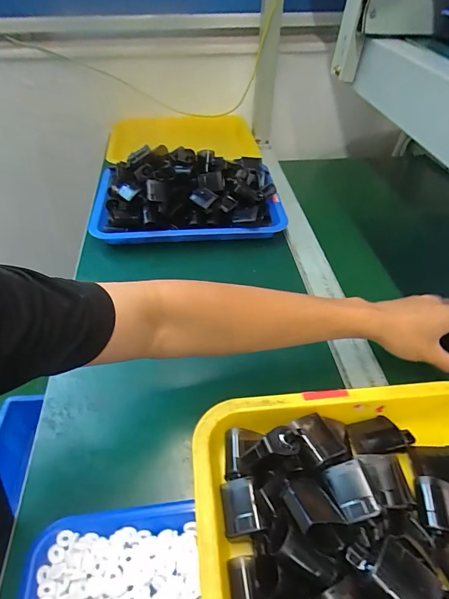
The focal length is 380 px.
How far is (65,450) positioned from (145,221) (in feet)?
1.21

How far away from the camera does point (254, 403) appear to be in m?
0.36

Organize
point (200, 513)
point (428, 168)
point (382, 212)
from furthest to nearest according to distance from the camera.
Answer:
point (382, 212), point (428, 168), point (200, 513)

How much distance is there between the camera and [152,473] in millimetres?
380

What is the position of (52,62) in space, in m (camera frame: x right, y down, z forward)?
(-0.378, -0.522, 0.837)

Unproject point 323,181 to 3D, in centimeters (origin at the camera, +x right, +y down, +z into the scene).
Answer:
(28.5, -33.9, 109.4)

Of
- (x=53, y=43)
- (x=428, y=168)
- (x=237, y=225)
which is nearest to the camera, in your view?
(x=237, y=225)

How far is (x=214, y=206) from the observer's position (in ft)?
2.09

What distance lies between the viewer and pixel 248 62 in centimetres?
94.3

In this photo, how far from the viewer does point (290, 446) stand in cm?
30.6

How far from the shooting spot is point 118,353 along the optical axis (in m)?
0.34

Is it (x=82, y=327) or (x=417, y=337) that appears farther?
(x=417, y=337)

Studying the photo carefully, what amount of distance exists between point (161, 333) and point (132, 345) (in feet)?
0.09

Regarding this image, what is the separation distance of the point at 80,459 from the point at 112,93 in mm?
873

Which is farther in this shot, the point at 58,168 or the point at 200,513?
the point at 58,168

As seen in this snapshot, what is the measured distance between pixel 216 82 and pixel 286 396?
89.3 cm

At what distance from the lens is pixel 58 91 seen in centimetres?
88.6

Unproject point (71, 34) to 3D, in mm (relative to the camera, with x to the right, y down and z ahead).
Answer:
(-339, -589, 845)

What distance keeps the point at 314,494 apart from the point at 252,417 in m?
0.08

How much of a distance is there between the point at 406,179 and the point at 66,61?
0.90 meters

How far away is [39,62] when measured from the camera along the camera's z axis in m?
0.84

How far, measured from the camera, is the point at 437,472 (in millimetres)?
338

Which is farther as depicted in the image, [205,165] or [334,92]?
[334,92]
